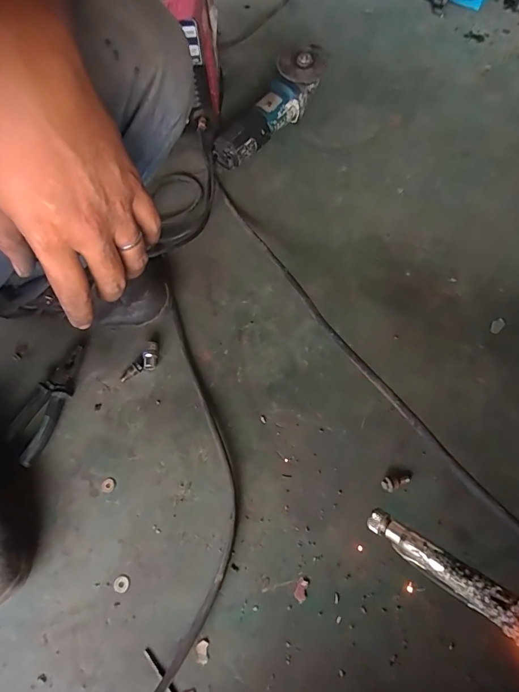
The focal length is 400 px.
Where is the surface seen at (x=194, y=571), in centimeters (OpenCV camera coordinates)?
(-7.9, 27.6, 48.9)

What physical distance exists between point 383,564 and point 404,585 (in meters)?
0.031

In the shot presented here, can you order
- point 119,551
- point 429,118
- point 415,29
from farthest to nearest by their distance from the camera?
point 415,29, point 429,118, point 119,551

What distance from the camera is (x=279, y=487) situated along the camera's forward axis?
1.726ft

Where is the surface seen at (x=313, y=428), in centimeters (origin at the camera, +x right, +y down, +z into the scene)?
(7.5, 11.5, 55.6)

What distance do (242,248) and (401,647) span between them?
579mm

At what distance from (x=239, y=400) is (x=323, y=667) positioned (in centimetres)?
32.5

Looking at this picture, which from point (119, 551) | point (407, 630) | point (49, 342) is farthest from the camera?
point (49, 342)

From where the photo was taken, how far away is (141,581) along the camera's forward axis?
49.0 centimetres

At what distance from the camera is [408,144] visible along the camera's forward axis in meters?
0.760

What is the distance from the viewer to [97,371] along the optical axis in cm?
59.8

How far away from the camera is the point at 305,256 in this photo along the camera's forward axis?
0.666m

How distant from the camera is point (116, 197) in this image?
238 mm

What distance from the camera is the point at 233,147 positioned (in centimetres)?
71.6

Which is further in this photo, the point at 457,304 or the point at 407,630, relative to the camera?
the point at 457,304

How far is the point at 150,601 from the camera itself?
1.575 ft

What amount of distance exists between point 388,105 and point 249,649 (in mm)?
960

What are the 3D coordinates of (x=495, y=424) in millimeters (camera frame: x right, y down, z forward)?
(325, 109, 550)

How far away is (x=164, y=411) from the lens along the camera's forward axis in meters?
0.575

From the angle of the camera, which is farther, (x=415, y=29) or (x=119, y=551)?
(x=415, y=29)

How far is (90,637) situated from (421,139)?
3.095ft

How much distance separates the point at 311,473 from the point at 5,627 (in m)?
0.410

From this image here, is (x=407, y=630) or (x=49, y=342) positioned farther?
(x=49, y=342)
